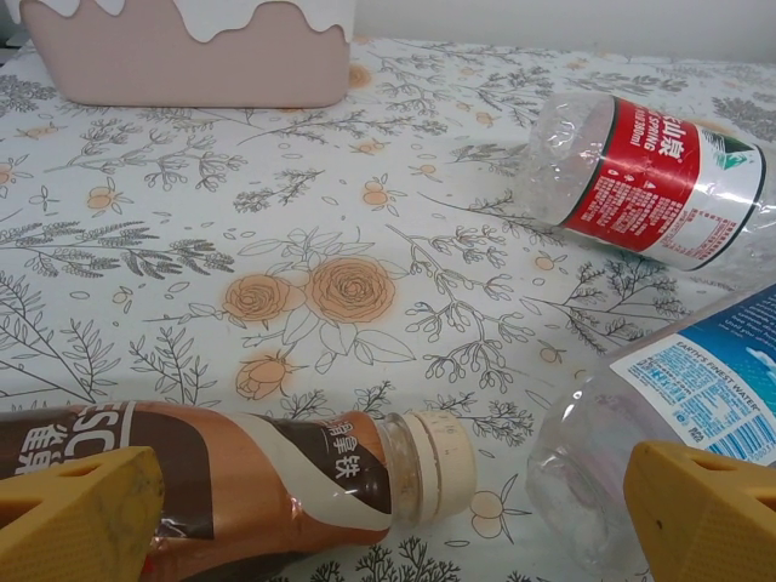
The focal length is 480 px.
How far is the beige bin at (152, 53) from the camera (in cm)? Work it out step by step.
Physical size ≈ 17.3 cm
Edges: (40, 53), (348, 53)
Apparent size = 348 − 40 = 308 px
Depth = focal length × physical size / apparent size = 480 × 17.3 / 308 = 27.0 cm
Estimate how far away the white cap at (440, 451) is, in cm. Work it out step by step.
Physical size ≈ 3.0 cm
Edges: (434, 411), (451, 515)
Apparent size = √((451 − 434)² + (515 − 411)²) = 105 px
Depth = focal length × physical size / apparent size = 480 × 3.0 / 105 = 13.7 cm
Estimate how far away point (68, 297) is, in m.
0.198
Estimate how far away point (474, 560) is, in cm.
14.7
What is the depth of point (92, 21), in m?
0.253
